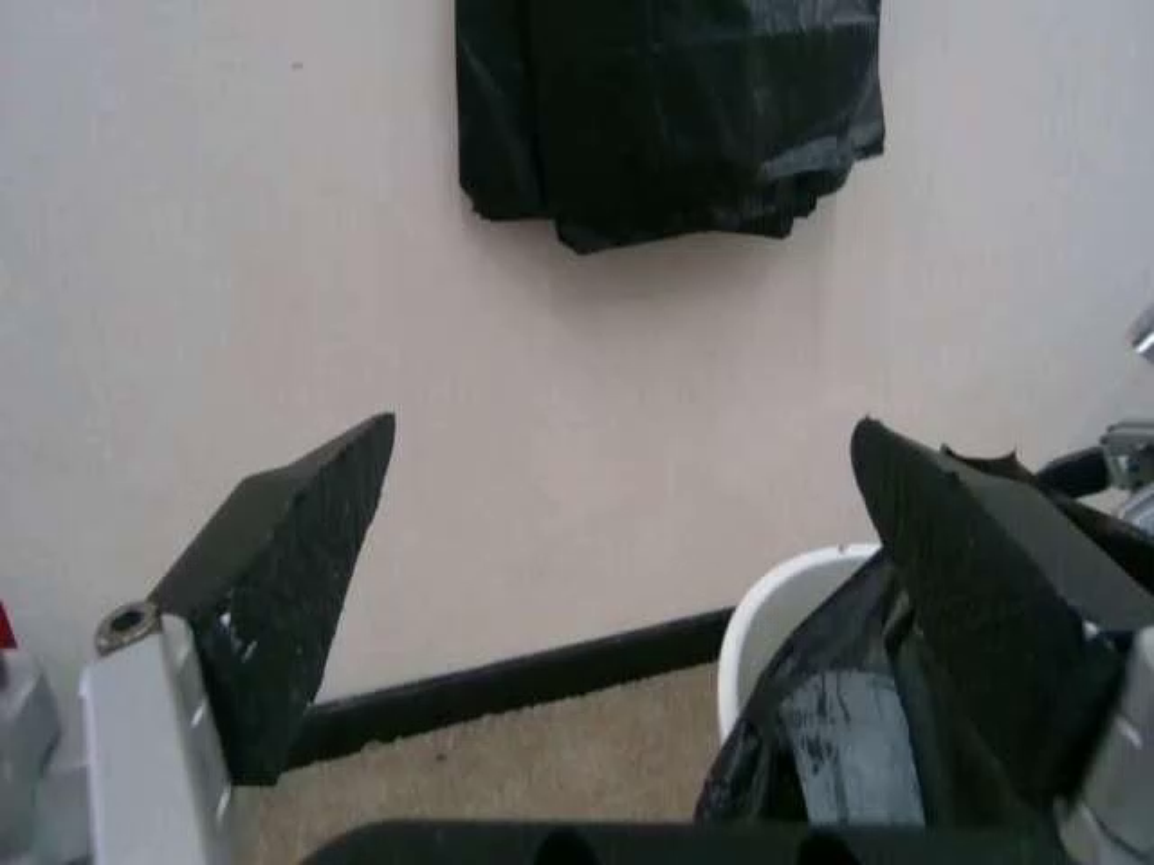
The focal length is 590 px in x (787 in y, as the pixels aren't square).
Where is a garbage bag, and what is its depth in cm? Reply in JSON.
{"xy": [626, 121], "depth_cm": 44.4}
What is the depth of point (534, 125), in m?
0.45
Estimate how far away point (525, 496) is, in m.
0.58
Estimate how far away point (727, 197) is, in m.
0.49
